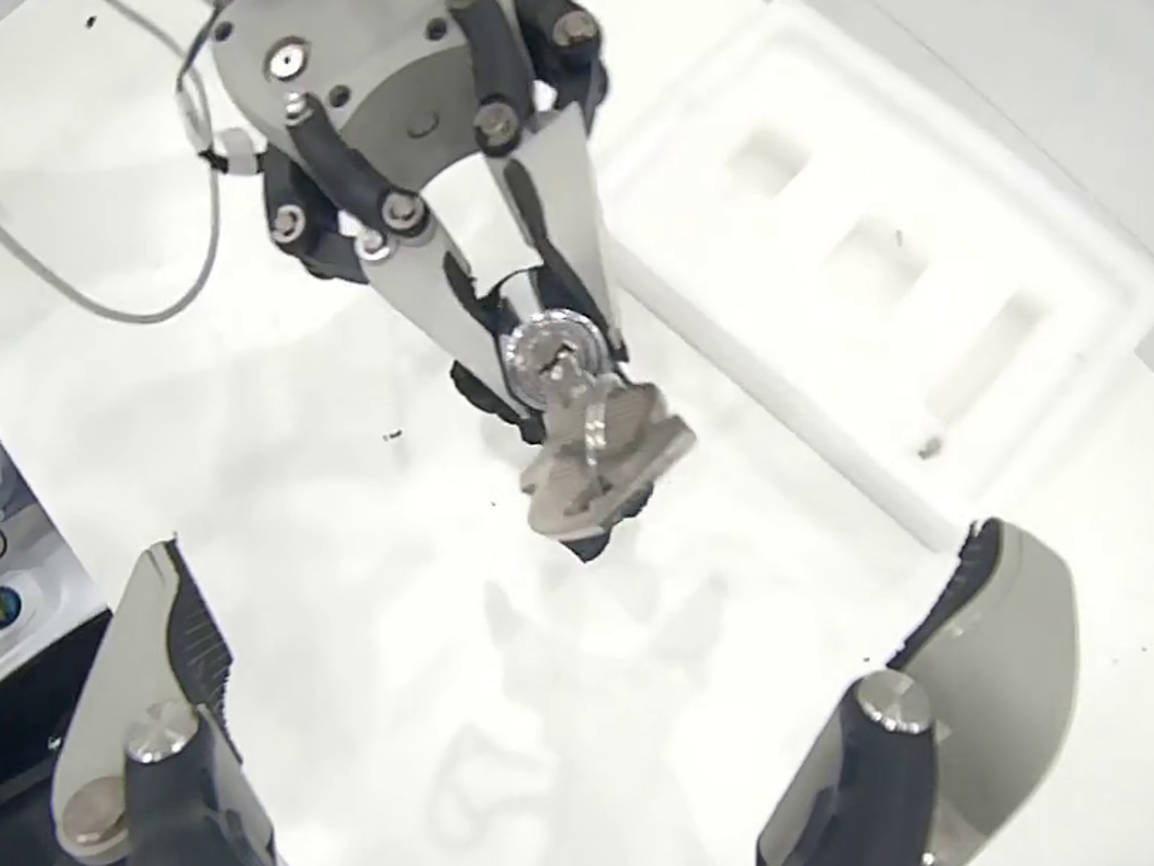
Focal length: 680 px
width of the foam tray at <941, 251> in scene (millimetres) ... 211
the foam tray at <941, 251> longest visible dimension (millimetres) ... 315
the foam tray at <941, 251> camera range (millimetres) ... 401
